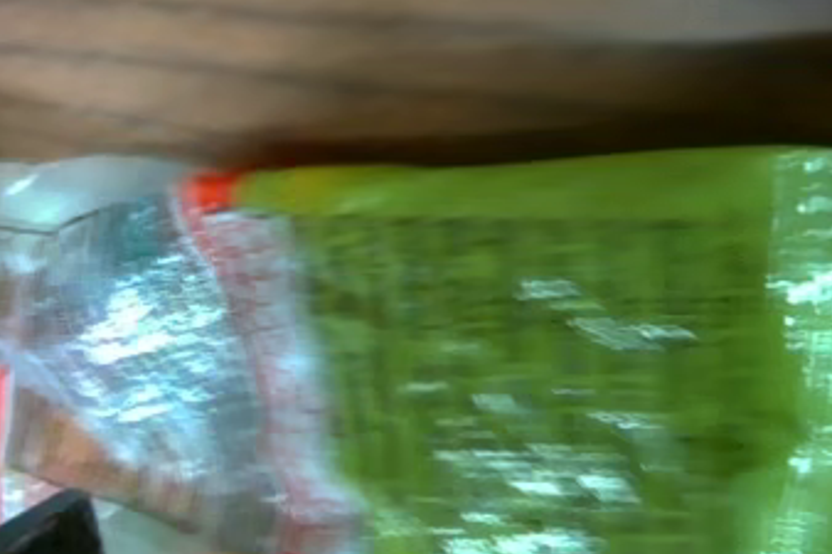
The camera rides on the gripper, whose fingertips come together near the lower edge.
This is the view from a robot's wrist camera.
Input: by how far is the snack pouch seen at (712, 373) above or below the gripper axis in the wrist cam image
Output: Up: 2.9 centimeters.
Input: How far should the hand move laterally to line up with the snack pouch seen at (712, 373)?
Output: Right: 2.5 centimeters.
